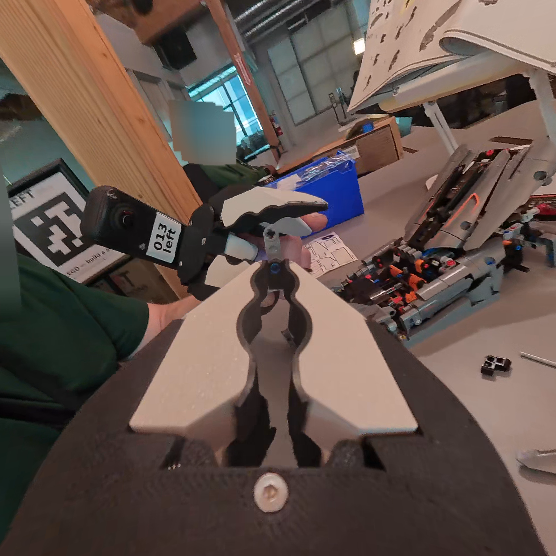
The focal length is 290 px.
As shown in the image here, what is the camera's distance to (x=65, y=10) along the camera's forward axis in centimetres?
63.7

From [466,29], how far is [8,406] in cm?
61.1

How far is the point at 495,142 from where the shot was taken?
0.610 metres

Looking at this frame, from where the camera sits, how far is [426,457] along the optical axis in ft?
0.187

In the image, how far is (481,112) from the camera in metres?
3.725

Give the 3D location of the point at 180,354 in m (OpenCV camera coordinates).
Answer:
(-0.027, 0.022, 0.080)

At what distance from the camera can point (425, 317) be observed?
0.267m

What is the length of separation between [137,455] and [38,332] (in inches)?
15.38

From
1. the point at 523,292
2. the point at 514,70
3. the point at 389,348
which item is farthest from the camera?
the point at 514,70

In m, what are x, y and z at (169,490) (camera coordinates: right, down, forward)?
(-0.018, 0.036, 0.048)

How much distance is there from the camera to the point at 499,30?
0.310 m

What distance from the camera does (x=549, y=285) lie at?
0.865 feet

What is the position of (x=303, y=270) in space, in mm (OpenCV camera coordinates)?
(10, -3, 122)

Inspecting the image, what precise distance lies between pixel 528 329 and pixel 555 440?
95 millimetres

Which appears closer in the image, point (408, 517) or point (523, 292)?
point (408, 517)

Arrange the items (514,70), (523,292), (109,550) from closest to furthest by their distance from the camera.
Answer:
(109,550)
(523,292)
(514,70)

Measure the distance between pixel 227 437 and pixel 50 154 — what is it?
14.106ft

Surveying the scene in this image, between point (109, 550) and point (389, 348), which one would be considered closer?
point (109, 550)

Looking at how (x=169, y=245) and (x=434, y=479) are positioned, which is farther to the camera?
(x=169, y=245)

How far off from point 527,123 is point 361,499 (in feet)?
2.692

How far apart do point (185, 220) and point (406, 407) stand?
812 mm

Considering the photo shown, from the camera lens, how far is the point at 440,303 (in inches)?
10.34

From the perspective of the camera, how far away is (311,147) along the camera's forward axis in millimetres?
2400
